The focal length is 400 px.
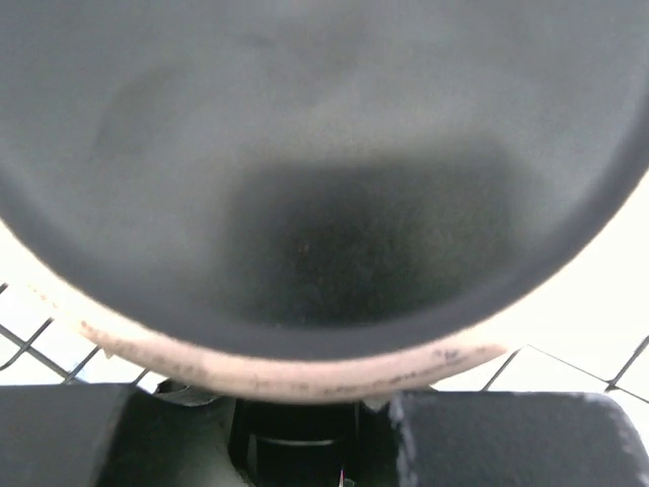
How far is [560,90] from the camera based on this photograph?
64 mm

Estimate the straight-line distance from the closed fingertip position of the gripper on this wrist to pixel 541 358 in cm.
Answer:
19.9

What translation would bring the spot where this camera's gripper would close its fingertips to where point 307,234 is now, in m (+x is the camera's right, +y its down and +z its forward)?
(0.004, -0.026, -0.083)

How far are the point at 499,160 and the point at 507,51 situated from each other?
1.8cm

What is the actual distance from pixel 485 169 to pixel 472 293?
0.067 feet

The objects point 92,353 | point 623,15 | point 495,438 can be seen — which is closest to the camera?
point 495,438

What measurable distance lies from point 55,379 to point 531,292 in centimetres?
24.9

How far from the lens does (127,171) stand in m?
0.065

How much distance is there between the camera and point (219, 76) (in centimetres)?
6.5

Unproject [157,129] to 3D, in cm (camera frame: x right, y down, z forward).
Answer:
(-2.9, -1.9, 6.5)

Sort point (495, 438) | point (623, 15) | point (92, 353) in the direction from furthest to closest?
1. point (92, 353)
2. point (623, 15)
3. point (495, 438)

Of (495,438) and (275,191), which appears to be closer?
(495,438)

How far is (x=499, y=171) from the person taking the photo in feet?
0.212

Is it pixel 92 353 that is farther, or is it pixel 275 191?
pixel 92 353

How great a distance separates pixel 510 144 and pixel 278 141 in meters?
0.038

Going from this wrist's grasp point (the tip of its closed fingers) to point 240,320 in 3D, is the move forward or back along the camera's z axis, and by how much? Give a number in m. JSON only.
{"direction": "back", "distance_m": 0.084}

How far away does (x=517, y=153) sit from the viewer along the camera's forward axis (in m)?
0.064

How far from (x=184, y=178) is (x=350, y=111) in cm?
2.9

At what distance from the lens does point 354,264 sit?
6.5 centimetres

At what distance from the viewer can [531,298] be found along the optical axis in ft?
0.198

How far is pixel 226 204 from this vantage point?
0.065 metres

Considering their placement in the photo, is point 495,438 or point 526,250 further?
point 526,250

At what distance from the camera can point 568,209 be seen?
0.063 m

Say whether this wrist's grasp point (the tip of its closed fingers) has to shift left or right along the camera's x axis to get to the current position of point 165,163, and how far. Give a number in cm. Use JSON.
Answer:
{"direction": "left", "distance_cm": 1.9}

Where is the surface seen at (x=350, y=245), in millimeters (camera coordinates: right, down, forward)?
(3, 0, 65)

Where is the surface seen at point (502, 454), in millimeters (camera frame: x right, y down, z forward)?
(13, 16, 30)
